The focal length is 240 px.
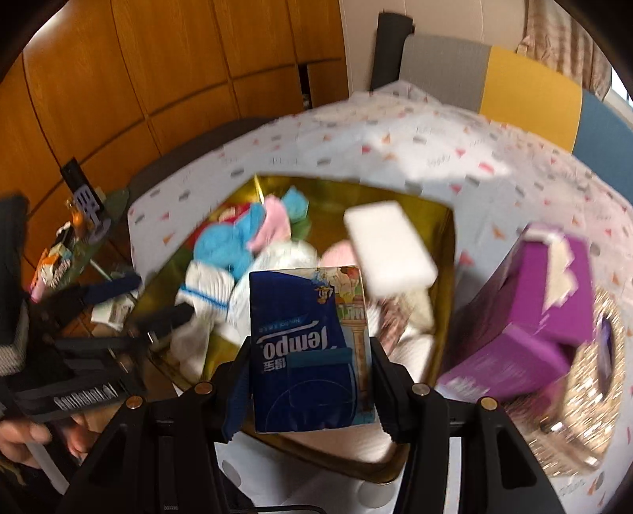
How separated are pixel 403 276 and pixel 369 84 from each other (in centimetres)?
145.4

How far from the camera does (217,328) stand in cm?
22.5

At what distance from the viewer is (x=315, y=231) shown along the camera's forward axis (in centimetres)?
31.2

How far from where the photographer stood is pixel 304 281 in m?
0.11

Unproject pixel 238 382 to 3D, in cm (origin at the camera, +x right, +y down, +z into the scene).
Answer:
(-2.9, 4.7, 8.0)

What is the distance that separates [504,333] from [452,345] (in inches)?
4.24

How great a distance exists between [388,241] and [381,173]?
209mm

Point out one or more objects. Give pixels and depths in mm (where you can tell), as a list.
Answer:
- glittery basket [590,400]
- blue Tempo tissue pack [309,348]: 94 mm

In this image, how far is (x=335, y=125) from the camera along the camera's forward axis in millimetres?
537

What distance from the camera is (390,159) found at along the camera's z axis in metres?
0.40

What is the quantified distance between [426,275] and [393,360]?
71 millimetres

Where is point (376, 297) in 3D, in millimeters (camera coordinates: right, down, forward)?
(47, 31, 185)

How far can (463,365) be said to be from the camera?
13.2 cm

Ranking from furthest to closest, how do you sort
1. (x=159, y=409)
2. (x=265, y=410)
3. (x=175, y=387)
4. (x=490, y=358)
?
(x=175, y=387) → (x=490, y=358) → (x=265, y=410) → (x=159, y=409)

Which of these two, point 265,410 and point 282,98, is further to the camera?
point 282,98

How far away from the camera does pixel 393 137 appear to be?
1.523 feet

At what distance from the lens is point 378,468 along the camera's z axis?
11.3cm

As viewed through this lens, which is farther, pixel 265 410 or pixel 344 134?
pixel 344 134
